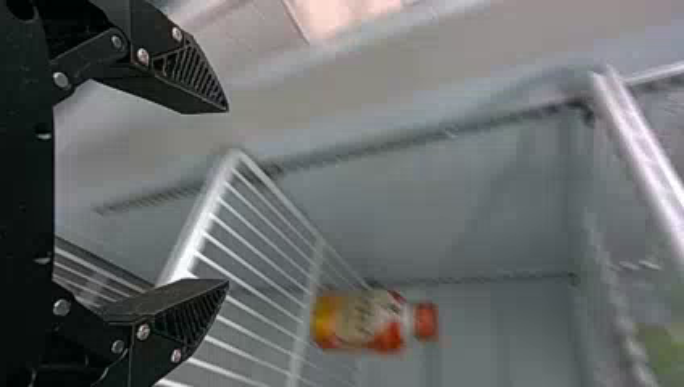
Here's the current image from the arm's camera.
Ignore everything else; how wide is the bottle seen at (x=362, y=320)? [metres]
It measures about 0.057 metres.
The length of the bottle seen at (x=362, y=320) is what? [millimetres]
Approximately 128 millimetres.
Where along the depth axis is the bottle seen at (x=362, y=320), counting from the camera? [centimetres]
Roughly 34.9 centimetres from the viewpoint.
